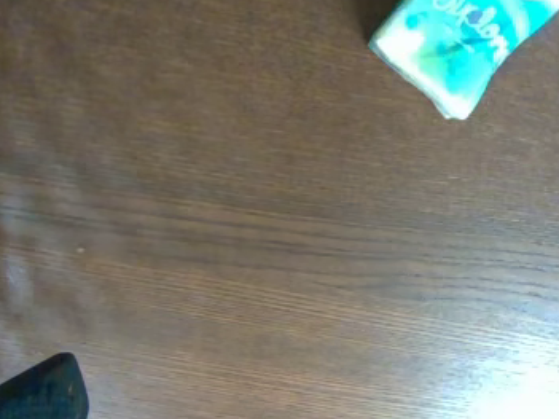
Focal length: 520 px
range offset the spot at (120, 313) behind the green tissue pack seen at (472, 7): 82mm.
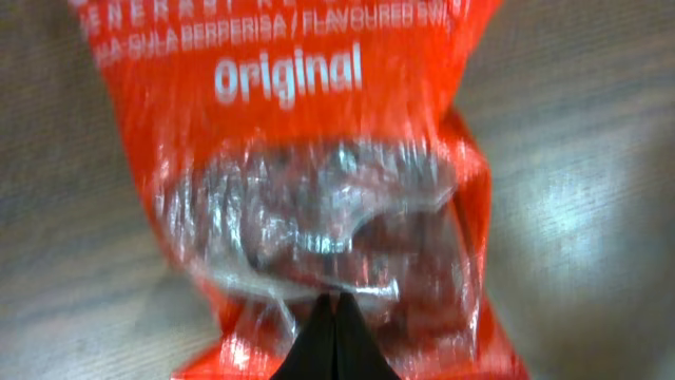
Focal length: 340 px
range offset the spot at (506, 364) behind the red snack packet seen at (315, 137): 43mm.
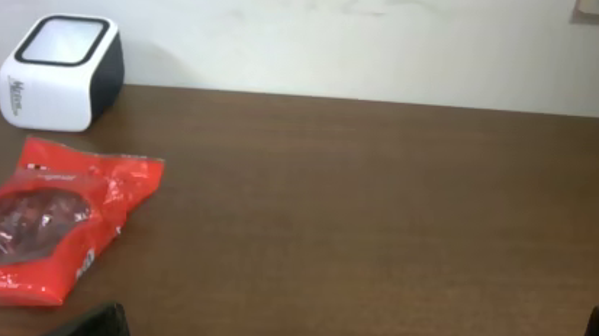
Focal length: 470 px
range offset the spot at (457, 194) behind the spot at (67, 294): 131mm.
